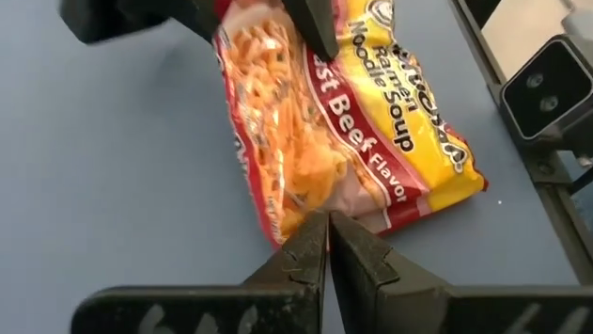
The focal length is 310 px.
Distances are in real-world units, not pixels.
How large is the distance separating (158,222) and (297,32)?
102 mm

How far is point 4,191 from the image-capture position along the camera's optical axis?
0.138 metres

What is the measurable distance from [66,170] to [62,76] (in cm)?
7.1

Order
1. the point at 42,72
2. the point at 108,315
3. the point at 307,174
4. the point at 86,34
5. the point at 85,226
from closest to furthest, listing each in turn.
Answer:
the point at 108,315 < the point at 307,174 < the point at 85,226 < the point at 86,34 < the point at 42,72

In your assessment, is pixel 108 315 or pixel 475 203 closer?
pixel 108 315

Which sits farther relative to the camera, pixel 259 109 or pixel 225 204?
pixel 225 204

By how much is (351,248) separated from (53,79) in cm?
20.2

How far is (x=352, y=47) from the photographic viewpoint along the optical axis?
0.134m

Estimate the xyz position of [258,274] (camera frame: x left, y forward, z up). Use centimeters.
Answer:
(0.8, 6.3, -2.2)

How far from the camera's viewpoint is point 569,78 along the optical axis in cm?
15.2

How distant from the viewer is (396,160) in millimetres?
128

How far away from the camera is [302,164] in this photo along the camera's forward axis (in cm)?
11.3

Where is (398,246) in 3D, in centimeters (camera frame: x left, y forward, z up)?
(-4.8, 14.1, -3.7)

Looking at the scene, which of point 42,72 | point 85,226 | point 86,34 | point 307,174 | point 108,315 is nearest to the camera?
point 108,315

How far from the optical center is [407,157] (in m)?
0.129

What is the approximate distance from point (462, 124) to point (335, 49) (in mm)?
110

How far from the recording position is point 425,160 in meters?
0.131

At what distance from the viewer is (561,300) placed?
0.114 ft

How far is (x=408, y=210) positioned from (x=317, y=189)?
1.85 inches

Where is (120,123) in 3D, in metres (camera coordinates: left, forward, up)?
(0.096, 0.166, 0.024)

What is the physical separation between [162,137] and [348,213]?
107 mm

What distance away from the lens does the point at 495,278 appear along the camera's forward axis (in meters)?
0.136

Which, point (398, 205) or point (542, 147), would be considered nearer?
point (398, 205)
